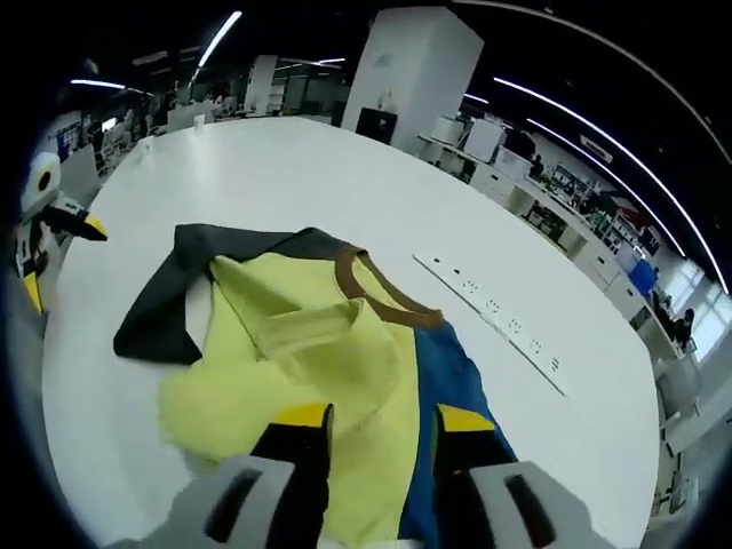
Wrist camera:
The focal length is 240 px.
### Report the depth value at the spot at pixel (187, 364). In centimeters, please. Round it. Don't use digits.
Fifteen centimetres.

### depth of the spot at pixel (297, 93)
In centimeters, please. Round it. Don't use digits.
Three hundred fifty-seven centimetres.

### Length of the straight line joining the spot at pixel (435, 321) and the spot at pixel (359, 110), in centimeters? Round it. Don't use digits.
Two hundred ninety-eight centimetres.

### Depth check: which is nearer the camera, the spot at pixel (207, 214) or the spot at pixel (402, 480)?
The spot at pixel (402, 480).

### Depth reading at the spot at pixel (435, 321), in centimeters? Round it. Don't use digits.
Twenty-four centimetres.

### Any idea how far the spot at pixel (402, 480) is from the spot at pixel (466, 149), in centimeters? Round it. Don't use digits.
Two hundred forty-two centimetres.

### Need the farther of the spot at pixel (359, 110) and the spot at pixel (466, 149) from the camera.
The spot at pixel (359, 110).

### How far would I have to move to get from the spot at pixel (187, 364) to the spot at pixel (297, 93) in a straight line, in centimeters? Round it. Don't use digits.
Five hundred sixty-four centimetres.

